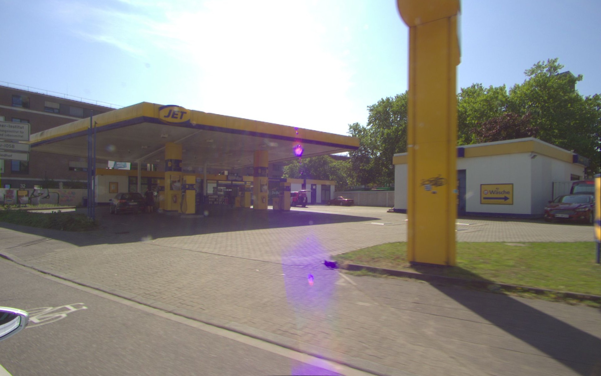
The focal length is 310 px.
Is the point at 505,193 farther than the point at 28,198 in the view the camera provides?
No

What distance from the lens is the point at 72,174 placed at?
53.7 meters

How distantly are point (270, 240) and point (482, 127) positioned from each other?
32186 mm

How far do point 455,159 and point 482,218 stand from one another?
16.3 metres

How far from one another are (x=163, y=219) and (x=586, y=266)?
56.1 ft

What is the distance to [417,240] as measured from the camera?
19.4 ft

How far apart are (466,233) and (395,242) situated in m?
4.98

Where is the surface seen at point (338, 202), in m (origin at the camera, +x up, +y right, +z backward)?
(-1.23, 5.42, -43.78)

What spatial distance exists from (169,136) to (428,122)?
644 inches

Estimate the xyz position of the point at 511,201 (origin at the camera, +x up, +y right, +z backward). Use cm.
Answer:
(-44, 1246, -1819)

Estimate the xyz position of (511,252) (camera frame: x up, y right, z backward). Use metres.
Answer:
(-1.28, 4.78, -6.97)

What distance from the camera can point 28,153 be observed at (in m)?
13.4

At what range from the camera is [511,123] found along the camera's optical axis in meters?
30.8

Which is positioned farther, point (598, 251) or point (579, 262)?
point (598, 251)

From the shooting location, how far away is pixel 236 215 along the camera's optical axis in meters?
19.5

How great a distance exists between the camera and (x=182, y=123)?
14.8 meters

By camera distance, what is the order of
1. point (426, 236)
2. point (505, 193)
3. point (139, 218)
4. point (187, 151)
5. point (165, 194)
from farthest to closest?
point (187, 151) → point (165, 194) → point (505, 193) → point (139, 218) → point (426, 236)

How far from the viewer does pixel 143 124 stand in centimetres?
1556

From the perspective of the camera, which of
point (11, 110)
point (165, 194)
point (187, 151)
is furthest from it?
point (11, 110)

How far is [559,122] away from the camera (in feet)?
108

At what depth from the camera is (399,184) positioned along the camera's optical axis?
24.3 metres

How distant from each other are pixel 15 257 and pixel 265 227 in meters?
8.30

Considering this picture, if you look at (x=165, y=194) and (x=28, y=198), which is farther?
(x=28, y=198)
